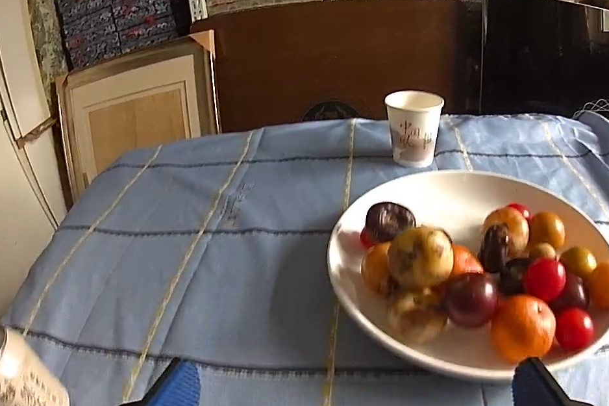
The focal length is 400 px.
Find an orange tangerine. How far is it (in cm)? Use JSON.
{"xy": [522, 329], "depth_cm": 24.4}
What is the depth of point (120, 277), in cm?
36.2
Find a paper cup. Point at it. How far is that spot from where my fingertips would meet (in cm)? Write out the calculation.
Where the fingertips would meet: at (354, 358), depth ≈ 13.1 cm
Paper cup: at (413, 138), depth ≈ 47.2 cm
Ahead = object depth - fingertip depth = 47.2 - 13.1 = 34.1 cm
Right of the fingertips ≈ 7.2 cm
Down from the fingertips ≈ -17.6 cm
Total distance = √(ahead² + right² + down²) = √(34.1² + 7.2² + (-17.6)²) = 39.0 cm
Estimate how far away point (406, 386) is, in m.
0.267
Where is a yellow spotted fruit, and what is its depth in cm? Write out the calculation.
Location: (420, 254)
Edges: (388, 263), (453, 253)
Apparent size = √((453 - 388)² + (263 - 253)²) = 66 px
True size ≈ 4.5 cm
Distance = focal length × true size / apparent size = 400 × 4.5 / 66 = 27.3 cm
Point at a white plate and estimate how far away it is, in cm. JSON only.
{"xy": [465, 190], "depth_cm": 41.5}
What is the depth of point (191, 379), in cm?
10.8
